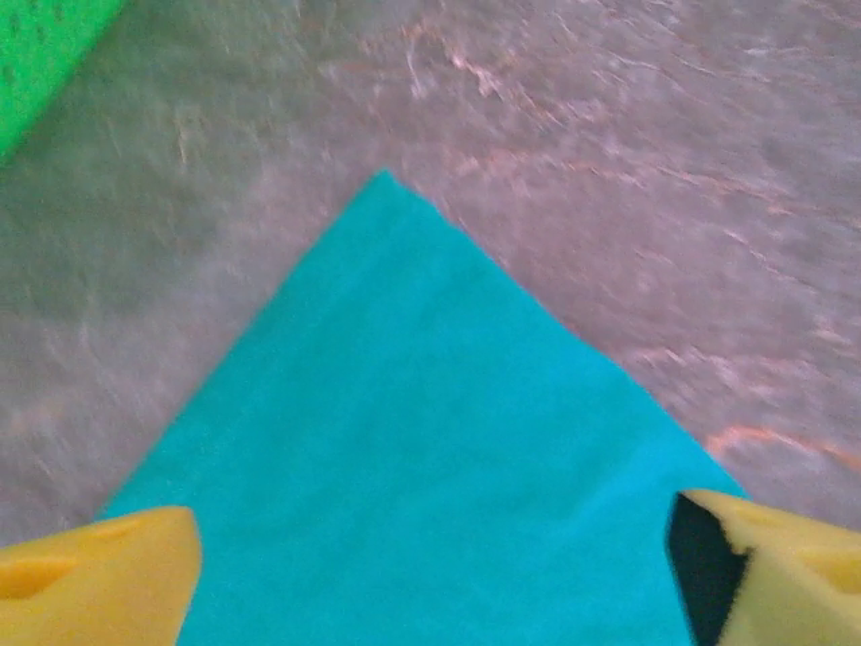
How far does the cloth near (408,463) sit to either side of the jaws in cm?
Left 0.8 cm.
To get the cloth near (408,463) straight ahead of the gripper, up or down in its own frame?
Down.
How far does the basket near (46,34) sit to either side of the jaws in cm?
Left 11.8 cm.
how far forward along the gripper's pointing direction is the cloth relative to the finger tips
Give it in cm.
7.5 cm.
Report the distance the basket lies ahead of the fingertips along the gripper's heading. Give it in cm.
11.2 cm.
